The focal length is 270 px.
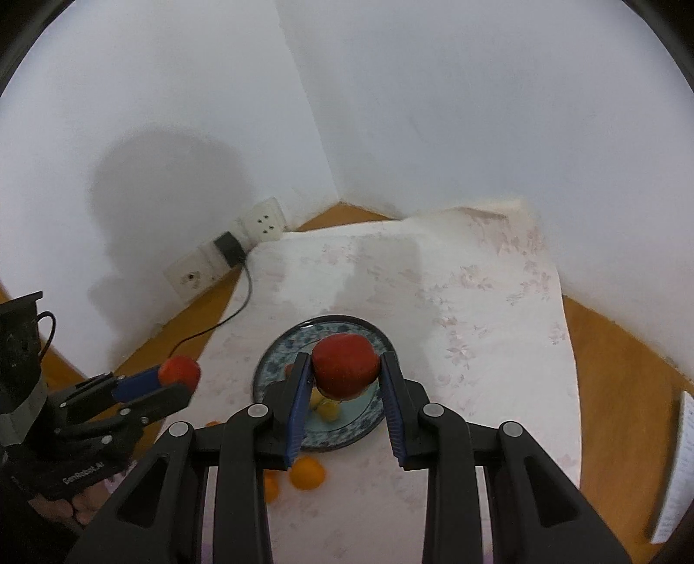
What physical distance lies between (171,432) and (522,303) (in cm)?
38.0

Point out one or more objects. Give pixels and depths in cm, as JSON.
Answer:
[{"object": "plate", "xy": [278, 347], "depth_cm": 33.9}, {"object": "red apple", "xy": [345, 362], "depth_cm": 11.1}]

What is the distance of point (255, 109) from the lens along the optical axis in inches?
15.78

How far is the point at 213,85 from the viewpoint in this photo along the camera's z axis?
32.4 centimetres

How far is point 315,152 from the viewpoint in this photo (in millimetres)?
526

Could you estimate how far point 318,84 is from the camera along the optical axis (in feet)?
1.313

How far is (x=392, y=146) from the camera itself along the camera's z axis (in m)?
0.391

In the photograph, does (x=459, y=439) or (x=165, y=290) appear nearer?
(x=459, y=439)

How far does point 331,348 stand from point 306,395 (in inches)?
1.00

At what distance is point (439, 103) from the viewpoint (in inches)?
10.76

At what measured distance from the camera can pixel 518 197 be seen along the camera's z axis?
0.905ft

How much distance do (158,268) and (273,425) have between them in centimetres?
49.0

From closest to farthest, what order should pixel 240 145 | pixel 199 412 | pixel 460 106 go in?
pixel 460 106
pixel 199 412
pixel 240 145

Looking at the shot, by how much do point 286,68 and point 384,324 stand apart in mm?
516

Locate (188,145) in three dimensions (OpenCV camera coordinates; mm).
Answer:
(-278, -255, 358)

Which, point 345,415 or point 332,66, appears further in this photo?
point 332,66

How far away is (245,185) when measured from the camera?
18.34 inches

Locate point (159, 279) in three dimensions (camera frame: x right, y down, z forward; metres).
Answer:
(-0.364, -0.022, 0.429)
